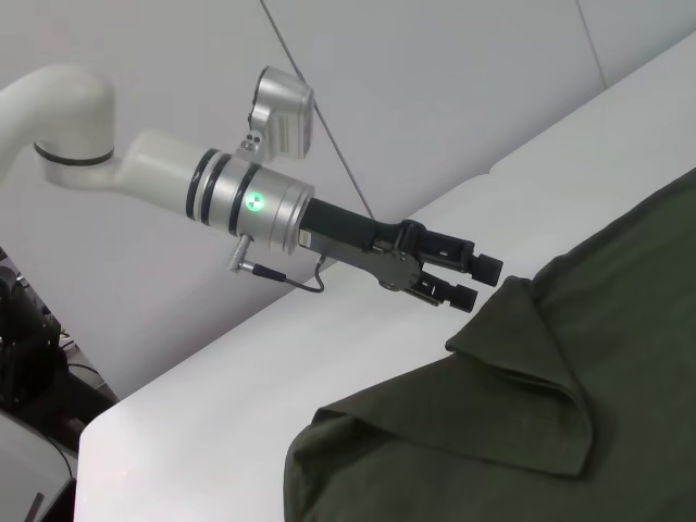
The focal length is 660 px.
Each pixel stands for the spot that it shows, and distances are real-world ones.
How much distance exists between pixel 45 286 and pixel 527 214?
1.792 feet

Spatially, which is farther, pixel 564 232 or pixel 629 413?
pixel 564 232

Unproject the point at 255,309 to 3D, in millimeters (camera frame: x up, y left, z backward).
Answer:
(-59, 128, -847)

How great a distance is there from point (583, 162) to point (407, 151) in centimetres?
22.8

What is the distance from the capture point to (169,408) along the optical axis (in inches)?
27.76

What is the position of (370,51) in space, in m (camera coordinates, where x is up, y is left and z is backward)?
(0.262, -0.019, -0.820)

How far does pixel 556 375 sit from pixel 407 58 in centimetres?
52.2

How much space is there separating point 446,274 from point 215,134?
1.064 feet

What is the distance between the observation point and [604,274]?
53.0cm

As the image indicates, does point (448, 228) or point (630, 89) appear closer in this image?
point (448, 228)

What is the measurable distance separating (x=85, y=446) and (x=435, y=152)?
0.554m

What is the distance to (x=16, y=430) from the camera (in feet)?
5.192

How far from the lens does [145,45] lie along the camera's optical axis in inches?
28.67

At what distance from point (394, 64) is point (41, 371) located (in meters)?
1.240

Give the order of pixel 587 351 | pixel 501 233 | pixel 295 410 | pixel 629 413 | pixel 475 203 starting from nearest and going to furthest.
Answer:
pixel 629 413 → pixel 587 351 → pixel 295 410 → pixel 501 233 → pixel 475 203

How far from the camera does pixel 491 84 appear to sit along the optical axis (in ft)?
2.917

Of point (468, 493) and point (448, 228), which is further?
point (448, 228)

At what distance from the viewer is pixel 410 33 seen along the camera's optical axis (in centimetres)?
83.2

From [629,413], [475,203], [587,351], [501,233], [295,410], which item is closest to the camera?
[629,413]

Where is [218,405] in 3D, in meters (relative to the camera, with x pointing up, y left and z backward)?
(-0.141, 0.136, -0.658)

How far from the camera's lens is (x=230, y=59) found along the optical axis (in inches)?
30.07

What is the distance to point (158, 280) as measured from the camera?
799 millimetres

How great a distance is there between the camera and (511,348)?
1.610 feet
